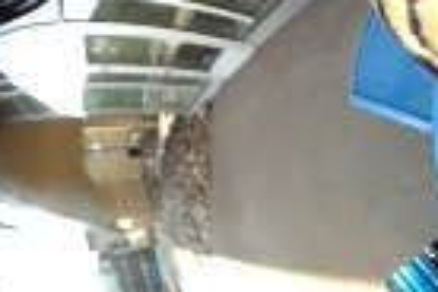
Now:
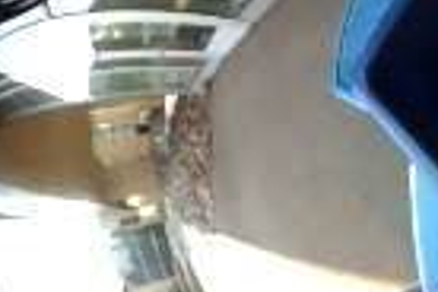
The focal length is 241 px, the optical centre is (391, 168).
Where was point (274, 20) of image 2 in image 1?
[279, 46]
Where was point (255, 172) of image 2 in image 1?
[256, 190]
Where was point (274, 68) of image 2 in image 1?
[279, 89]
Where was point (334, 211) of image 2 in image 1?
[339, 220]
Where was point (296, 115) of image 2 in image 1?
[301, 133]
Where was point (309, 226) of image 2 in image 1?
[313, 238]
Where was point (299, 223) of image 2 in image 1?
[303, 236]
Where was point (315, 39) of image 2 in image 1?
[320, 63]
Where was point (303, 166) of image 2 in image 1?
[307, 180]
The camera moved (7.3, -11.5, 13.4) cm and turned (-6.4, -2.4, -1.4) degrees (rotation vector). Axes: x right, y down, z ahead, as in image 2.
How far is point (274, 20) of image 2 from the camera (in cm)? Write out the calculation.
In image 1: (279, 46)
Lens distortion: too large to triangulate
Depth ≈ 179.9 cm
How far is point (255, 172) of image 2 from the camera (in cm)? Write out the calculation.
In image 1: (256, 190)
Lens distortion: too large to triangulate
Depth ≈ 230.9 cm
